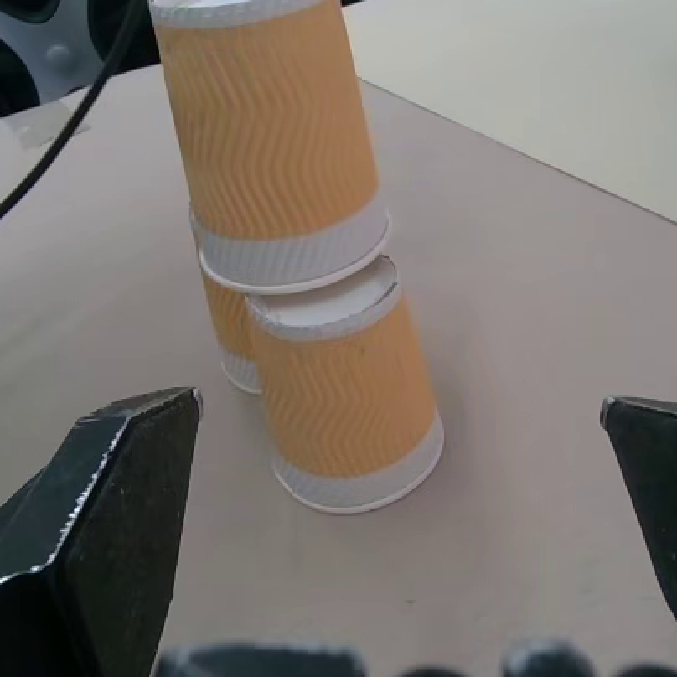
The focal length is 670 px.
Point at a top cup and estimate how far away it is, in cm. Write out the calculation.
Position in the image: (270, 133)
Endpoints: (180, 148), (362, 109)
Span in the image = sqrt((362 - 180)^2 + (148 - 109)^2) = 186 px
Real span ≈ 5.5 cm
Depth = focal length * real span / span in the image = 670 * 5.5 / 186 = 19.8 cm
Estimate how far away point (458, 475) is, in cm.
25.7
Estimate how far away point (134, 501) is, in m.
0.072
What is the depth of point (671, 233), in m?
0.353
